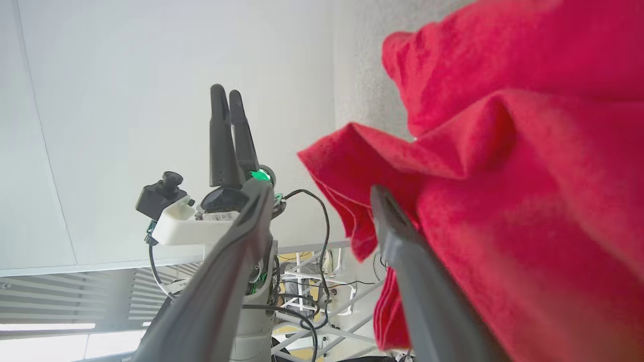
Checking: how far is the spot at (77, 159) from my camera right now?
Approximately 0.628 meters.

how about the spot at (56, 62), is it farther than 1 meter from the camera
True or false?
False.

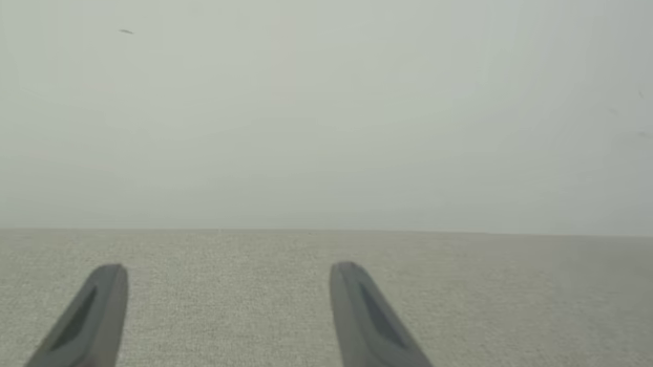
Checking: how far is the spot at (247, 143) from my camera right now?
Approximately 0.629 meters.

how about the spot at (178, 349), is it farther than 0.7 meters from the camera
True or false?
False.

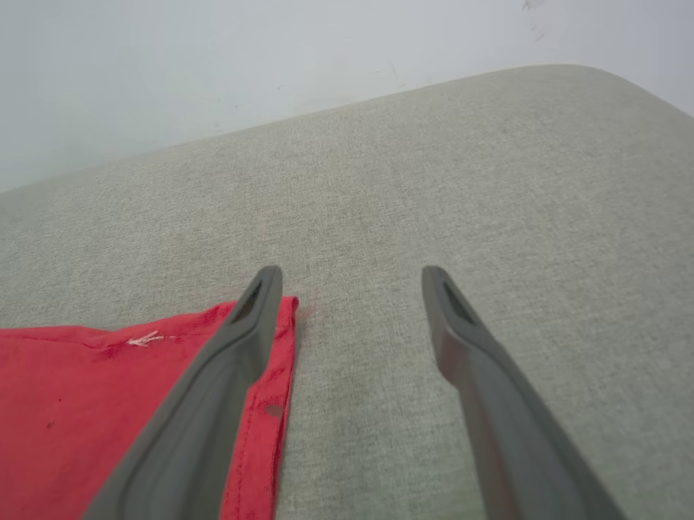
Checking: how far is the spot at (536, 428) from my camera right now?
Approximately 0.059 meters.

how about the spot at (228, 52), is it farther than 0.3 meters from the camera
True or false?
True.

